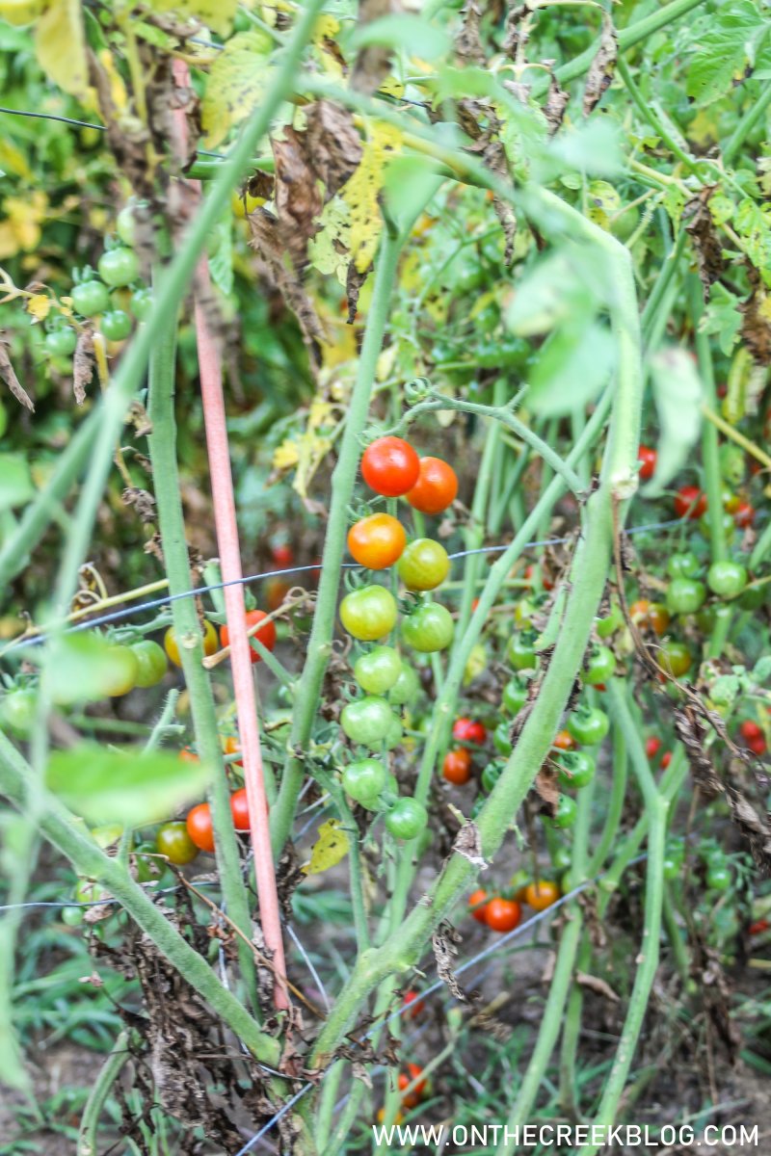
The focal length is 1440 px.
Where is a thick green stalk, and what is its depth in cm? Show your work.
Location: (195, 640)
Edges: (167, 329), (250, 995)
Size in pixels = √((250 − 167)² + (995 − 329)²) = 671 px
Physical size ≈ 33.5 cm
Distance from the camera = focal length × physical size ÷ size in pixels = 1440 × 33.5 ÷ 671 = 71.9 cm
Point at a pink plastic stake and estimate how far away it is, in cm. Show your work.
Location: (236, 608)
Edges: (180, 60), (278, 1004)
Size in pixels = √((278 − 180)² + (1004 − 60)²) = 949 px
Physical size ≈ 48.1 cm
Distance from the camera = focal length × physical size ÷ size in pixels = 1440 × 48.1 ÷ 949 = 73.0 cm
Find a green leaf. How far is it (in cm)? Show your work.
Location: (123, 782)
Edges: (45, 778), (203, 788)
Size in pixels = √((203 − 45)² + (788 − 778)²) = 158 px
Physical size ≈ 4.9 cm
Distance from the camera = focal length × physical size ÷ size in pixels = 1440 × 4.9 ÷ 158 = 44.7 cm
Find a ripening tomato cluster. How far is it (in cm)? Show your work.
Location: (382, 620)
Edges: (388, 828), (406, 444)
Size in pixels = √((406 − 388)² + (828 − 444)²) = 384 px
Physical size ≈ 18.9 cm
Distance from the camera = focal length × physical size ÷ size in pixels = 1440 × 18.9 ÷ 384 = 70.9 cm
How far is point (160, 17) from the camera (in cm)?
58.0
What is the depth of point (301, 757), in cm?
74.0
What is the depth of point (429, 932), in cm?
71.7
